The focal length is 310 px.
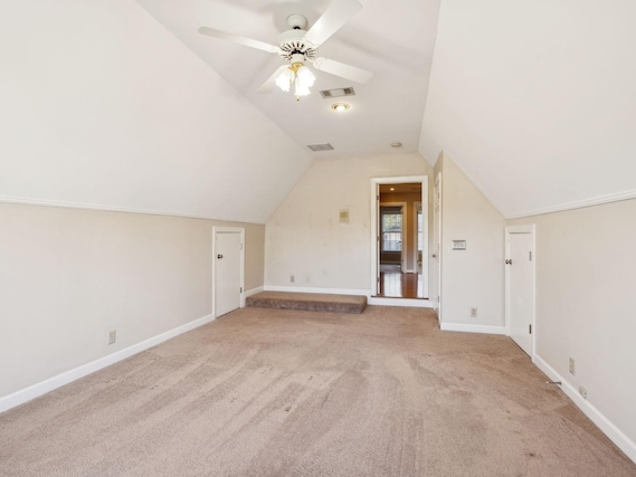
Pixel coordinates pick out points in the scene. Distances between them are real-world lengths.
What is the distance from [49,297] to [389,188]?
288 inches

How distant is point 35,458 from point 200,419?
832mm

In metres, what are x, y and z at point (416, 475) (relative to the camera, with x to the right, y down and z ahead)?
(0.50, 1.20, 1.57)

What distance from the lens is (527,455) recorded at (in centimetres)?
169

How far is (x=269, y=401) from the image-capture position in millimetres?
2298

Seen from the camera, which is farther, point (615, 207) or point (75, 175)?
point (75, 175)

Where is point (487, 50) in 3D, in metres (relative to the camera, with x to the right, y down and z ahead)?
(1.02, -1.13, 1.86)

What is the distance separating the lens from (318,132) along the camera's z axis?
422 centimetres

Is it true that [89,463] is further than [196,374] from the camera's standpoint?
No

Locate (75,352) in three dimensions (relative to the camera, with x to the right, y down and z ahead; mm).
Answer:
(-1987, 936, 2629)

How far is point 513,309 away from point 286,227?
12.5 ft

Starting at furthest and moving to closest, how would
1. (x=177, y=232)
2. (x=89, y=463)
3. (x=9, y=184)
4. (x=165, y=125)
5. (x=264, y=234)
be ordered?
(x=264, y=234)
(x=177, y=232)
(x=165, y=125)
(x=9, y=184)
(x=89, y=463)

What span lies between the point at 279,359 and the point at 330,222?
3.00m

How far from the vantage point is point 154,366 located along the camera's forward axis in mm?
2892

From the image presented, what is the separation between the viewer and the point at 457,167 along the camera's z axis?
3898 millimetres

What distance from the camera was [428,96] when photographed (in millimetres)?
3060

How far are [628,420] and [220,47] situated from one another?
11.3 feet

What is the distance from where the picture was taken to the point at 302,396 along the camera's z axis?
93.6 inches

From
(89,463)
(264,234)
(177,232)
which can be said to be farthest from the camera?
(264,234)

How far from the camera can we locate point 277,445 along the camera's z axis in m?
1.82

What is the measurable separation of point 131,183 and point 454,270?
370 centimetres

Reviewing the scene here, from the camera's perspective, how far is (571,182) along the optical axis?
2.06 metres

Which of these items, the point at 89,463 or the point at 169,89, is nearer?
the point at 89,463
